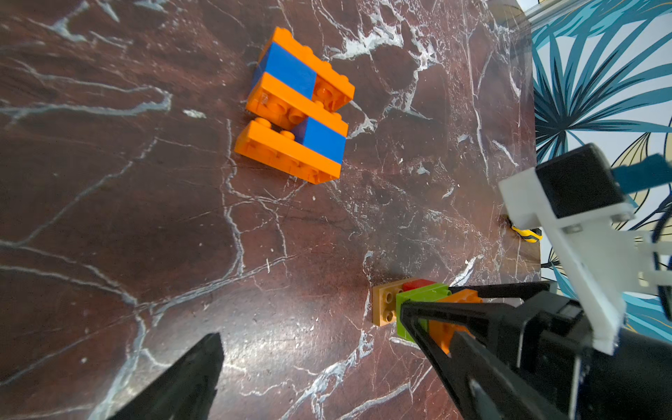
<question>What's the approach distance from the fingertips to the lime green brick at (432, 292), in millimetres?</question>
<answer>92</answer>
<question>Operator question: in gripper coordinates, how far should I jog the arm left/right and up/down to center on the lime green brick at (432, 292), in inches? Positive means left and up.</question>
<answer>(-3.4, -2.6)</answer>
